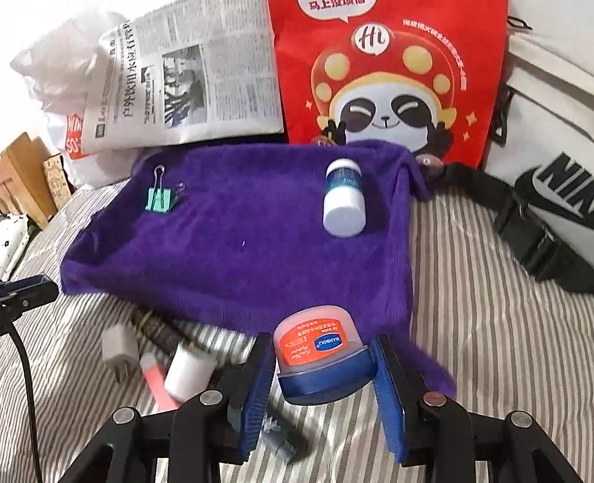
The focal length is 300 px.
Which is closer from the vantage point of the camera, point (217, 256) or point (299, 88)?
point (217, 256)

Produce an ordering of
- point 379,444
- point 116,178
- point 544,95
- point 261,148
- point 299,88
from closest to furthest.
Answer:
point 379,444 < point 544,95 < point 299,88 < point 261,148 < point 116,178

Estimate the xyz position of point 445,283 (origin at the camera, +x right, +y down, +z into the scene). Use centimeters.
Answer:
(11.9, 3.2, 21.6)

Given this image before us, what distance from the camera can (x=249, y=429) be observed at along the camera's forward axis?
0.07 meters

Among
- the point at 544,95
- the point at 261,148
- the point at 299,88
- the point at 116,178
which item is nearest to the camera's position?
the point at 544,95

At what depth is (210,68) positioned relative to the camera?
0.30m

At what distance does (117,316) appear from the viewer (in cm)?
24.0

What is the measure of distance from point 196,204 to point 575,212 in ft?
1.29

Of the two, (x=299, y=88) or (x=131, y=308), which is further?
(x=299, y=88)

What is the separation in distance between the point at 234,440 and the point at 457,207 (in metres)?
0.29

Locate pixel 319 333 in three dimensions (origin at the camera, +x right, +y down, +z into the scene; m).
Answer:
(0.008, 0.035, 0.109)

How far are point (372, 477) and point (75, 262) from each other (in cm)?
32.3

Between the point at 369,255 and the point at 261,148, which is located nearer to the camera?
the point at 369,255

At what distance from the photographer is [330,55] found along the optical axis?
25.5cm

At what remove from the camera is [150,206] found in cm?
33.5

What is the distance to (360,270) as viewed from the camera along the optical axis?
231 mm

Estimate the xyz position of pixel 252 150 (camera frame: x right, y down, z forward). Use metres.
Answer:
(-0.053, -0.107, 0.337)

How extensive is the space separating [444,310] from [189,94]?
364mm

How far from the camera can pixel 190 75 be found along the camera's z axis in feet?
1.02

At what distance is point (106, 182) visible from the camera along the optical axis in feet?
1.40

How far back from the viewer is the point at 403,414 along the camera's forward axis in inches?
2.52

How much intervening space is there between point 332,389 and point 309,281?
13.6 cm

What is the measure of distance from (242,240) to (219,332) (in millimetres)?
93
